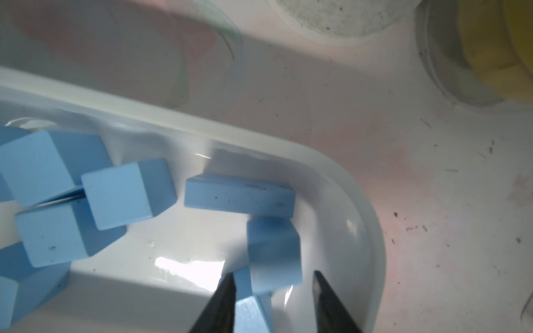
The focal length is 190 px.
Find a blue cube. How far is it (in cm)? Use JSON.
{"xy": [251, 313], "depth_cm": 10.9}
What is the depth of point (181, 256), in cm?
13.4
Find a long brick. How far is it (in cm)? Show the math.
Location: (239, 195)
Opposite edges: (185, 188), (295, 202)
Apparent span = sqrt((295 - 185)**2 + (202 - 188)**2) = 111 px
True span ~ 6.0 cm
Distance from the camera = focal length * true span / apparent span = 190 * 6.0 / 111 = 10.3 cm
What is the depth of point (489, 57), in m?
0.098
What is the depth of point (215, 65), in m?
0.124
